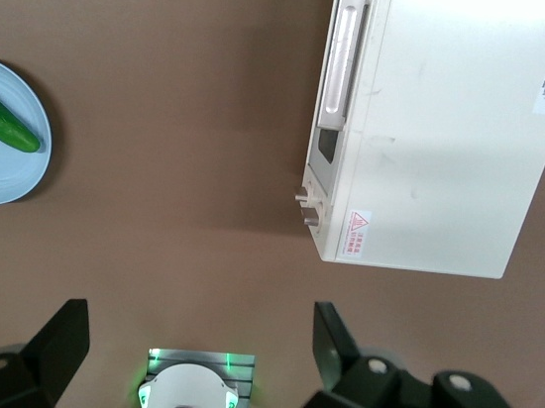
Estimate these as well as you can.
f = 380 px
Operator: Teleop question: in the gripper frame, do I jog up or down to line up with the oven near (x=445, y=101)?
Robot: Move up.
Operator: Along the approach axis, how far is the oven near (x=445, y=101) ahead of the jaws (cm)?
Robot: It's 21.7 cm.
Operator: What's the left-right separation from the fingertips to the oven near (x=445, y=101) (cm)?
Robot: Should be 20.9 cm to the right.
